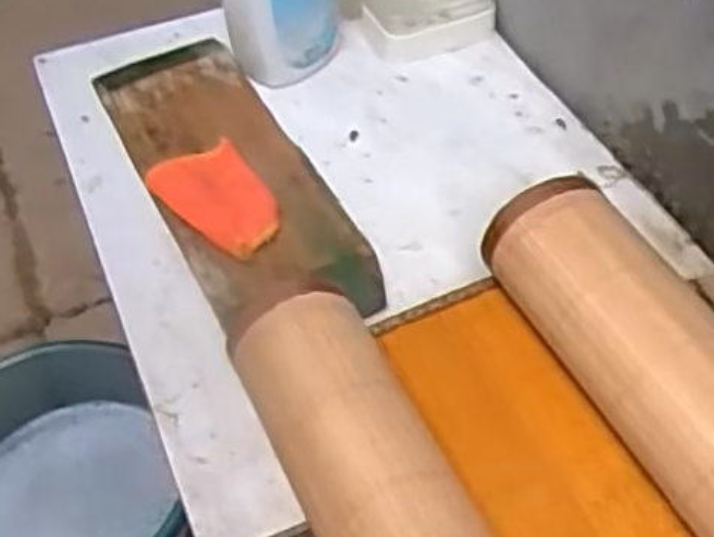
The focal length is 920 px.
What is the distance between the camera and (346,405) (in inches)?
20.45

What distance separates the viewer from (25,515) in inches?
42.11

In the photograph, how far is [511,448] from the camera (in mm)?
576

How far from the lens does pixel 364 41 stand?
3.081 feet

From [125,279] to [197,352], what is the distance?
0.336 feet

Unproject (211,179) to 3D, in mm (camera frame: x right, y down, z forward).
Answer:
(-124, -76, 790)

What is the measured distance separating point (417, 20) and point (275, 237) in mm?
320

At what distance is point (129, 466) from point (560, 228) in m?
0.681

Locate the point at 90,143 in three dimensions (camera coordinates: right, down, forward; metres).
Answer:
(-0.249, -0.117, 0.868)

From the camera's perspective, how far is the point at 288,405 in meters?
0.542

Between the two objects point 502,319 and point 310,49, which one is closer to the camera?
point 502,319

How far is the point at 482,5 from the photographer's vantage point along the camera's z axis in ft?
3.052

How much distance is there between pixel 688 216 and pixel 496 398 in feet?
0.890

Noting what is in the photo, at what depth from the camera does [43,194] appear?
140.7 cm

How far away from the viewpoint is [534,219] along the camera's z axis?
603 mm

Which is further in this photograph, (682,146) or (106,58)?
(106,58)

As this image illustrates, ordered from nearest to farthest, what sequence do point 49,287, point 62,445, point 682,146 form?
1. point 682,146
2. point 62,445
3. point 49,287

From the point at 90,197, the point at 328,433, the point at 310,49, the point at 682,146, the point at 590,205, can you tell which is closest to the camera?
the point at 328,433

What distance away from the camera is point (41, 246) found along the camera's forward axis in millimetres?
1337

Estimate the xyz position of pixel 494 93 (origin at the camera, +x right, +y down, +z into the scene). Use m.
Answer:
(0.134, -0.170, 0.886)

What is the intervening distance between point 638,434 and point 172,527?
518mm

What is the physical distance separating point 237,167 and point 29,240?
26.48 inches

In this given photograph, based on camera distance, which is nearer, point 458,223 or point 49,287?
point 458,223
